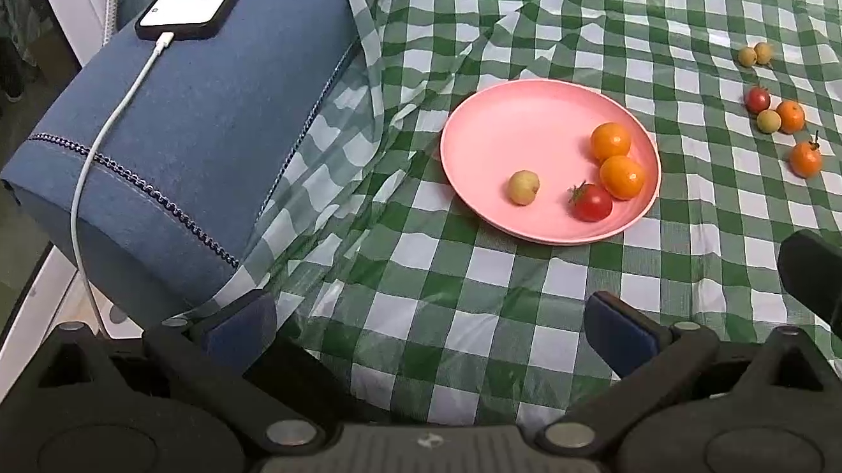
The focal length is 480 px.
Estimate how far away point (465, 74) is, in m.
0.510
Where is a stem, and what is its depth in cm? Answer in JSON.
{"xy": [815, 144], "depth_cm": 37.5}
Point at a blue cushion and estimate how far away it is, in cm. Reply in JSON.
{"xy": [191, 137], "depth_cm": 28.5}
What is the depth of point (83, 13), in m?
0.807
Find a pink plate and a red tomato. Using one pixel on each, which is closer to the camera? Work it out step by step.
Pink plate: pixel (497, 130), depth ~ 44.4 cm
Red tomato: pixel (591, 202), depth ~ 36.1 cm
Depths: 36.1 < 44.4
Closer: red tomato
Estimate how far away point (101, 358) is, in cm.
6.9
